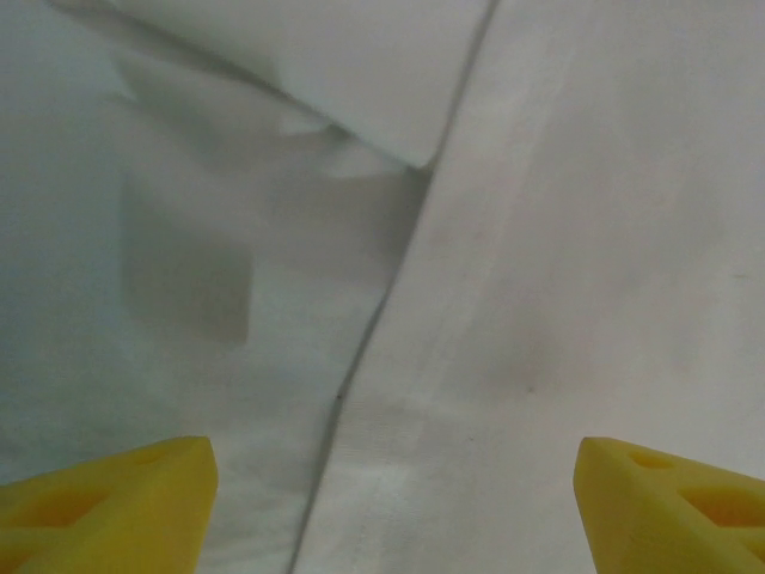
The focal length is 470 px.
### What two moves in the plane at right angles to the fingers would put the TCP in line with the white cloth @ x=577, y=295?
1. left 0.049 m and up 0.015 m
2. right 0.049 m and up 0.015 m
2

### How far in the gripper's pointing direction does the white cloth @ x=577, y=295 lie beyond the fingertips?
1. 0.074 m
2. 0.123 m
3. 0.044 m
4. 0.027 m
3

